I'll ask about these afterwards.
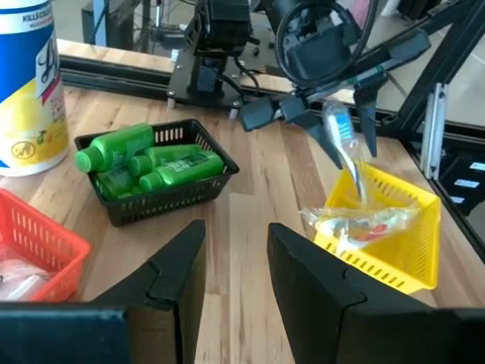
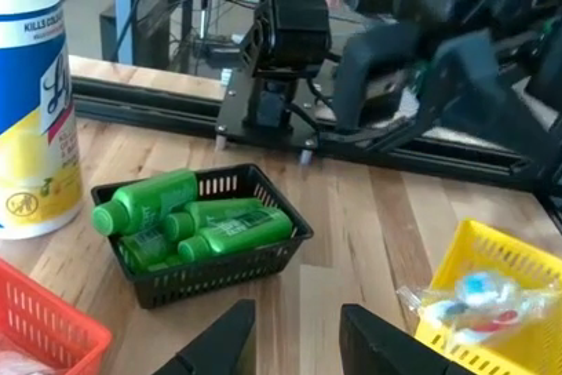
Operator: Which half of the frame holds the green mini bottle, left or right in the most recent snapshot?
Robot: left
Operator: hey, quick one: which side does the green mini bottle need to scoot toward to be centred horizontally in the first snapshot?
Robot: right
